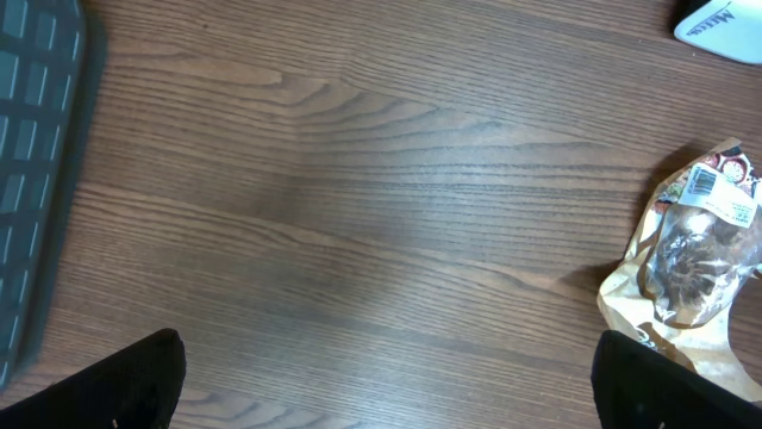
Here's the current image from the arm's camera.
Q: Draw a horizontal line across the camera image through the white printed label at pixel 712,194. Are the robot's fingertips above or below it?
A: Below.
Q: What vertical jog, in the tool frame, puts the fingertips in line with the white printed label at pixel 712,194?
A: Down by 4.6 cm.
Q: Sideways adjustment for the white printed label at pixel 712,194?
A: Right by 26.1 cm.
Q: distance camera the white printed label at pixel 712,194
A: 30.3 cm.
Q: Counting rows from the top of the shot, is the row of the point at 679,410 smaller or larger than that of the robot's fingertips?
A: Larger.
